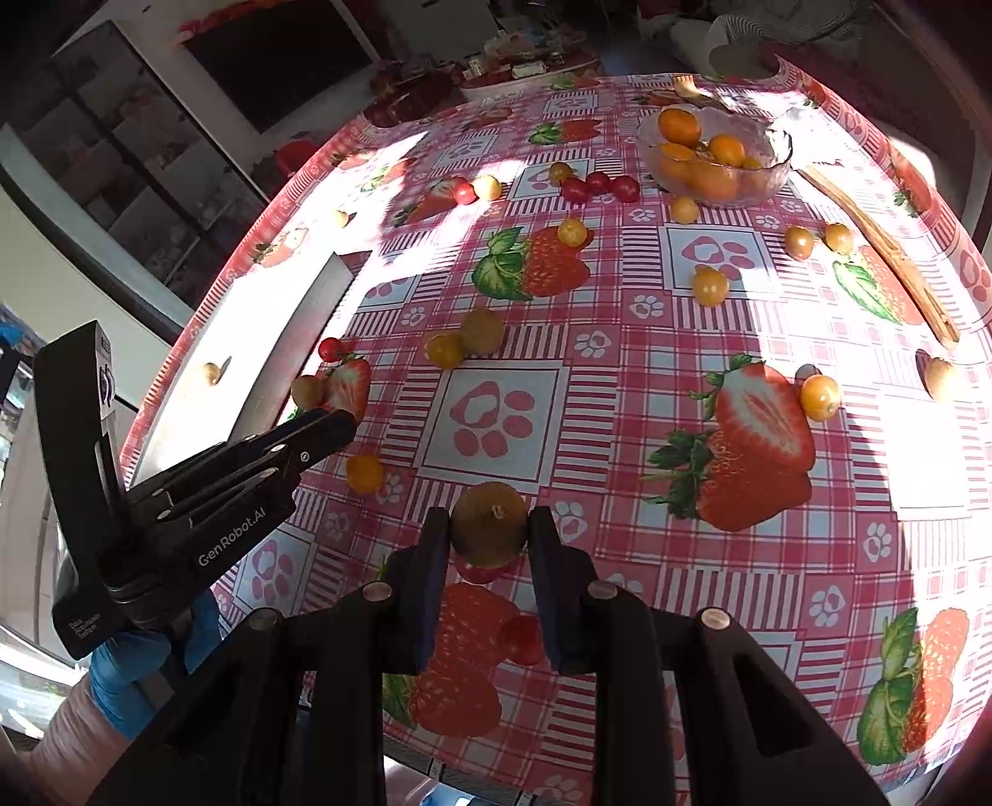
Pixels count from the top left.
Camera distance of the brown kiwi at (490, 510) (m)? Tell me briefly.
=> The brown kiwi at (490, 510) sits about 0.112 m away.
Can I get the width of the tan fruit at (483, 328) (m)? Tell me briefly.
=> Best guess: 0.025 m.
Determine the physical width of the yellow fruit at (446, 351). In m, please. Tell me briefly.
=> I'd say 0.022 m.
